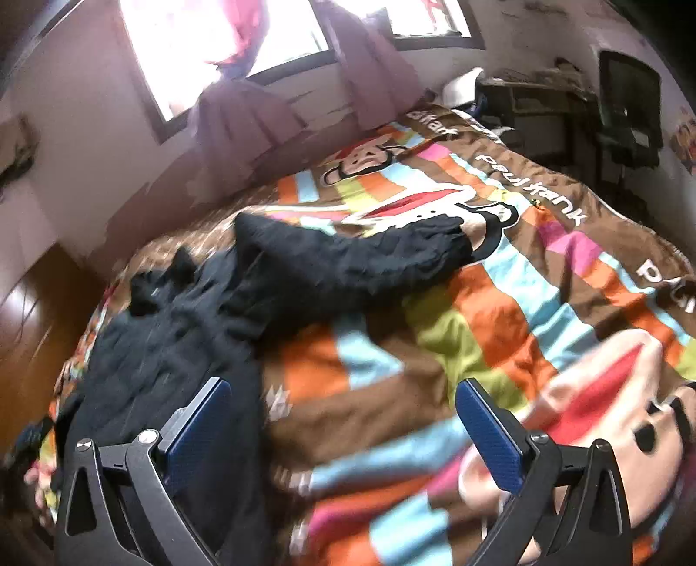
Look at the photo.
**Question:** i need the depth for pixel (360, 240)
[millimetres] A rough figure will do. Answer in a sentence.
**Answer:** In this image, the depth of pixel (360, 240) is roughly 457 mm.

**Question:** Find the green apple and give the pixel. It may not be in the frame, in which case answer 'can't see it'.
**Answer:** can't see it

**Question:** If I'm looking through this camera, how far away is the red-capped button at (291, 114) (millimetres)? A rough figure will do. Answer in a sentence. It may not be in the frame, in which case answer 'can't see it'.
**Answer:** can't see it

